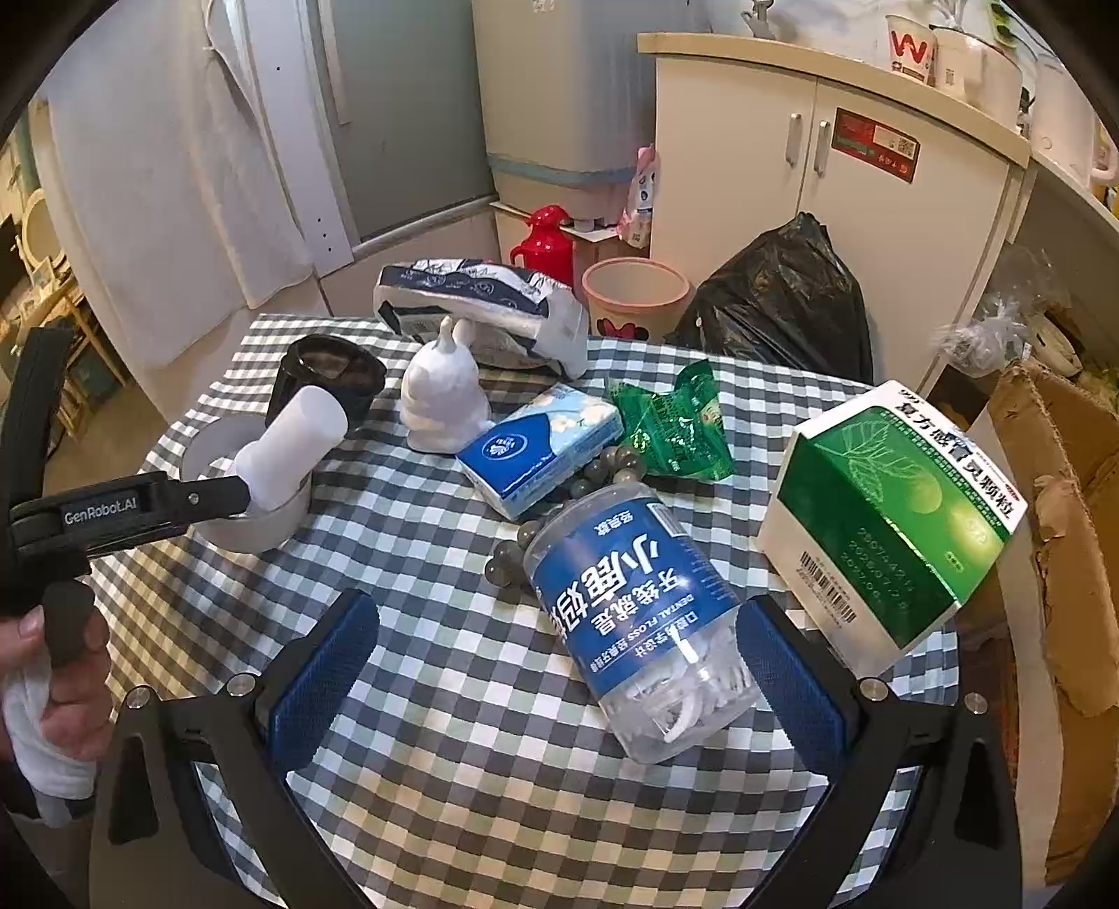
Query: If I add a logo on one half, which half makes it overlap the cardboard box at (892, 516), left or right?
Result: right
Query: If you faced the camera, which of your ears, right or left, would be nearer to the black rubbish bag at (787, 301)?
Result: left
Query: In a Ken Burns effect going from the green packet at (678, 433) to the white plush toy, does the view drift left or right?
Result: left
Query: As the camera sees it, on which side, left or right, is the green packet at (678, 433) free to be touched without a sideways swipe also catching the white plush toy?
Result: right
